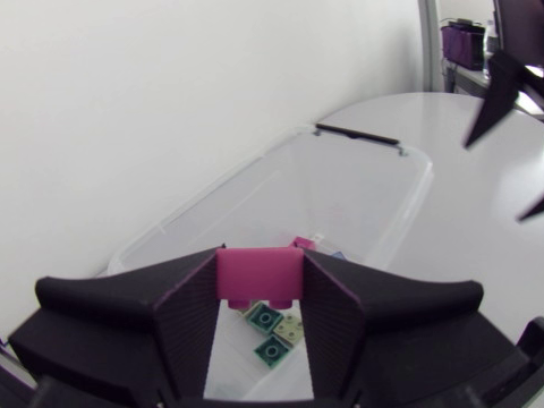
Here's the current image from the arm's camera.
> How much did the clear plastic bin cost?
I can't tell the bin's price from the photo.
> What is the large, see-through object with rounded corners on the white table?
A clear plastic bin
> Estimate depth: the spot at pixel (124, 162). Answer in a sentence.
Its depth is about 40.9 centimeters.
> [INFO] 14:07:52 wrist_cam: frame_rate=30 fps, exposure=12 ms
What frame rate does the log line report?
30 fps
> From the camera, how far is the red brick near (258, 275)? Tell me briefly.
Somewhere near 8.8 centimeters.
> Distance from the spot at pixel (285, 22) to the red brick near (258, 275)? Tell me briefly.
Estimated: 62.4 centimeters.
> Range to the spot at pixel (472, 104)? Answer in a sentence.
It's roughly 60.9 centimeters from the lens.
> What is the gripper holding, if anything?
A pink toy brick
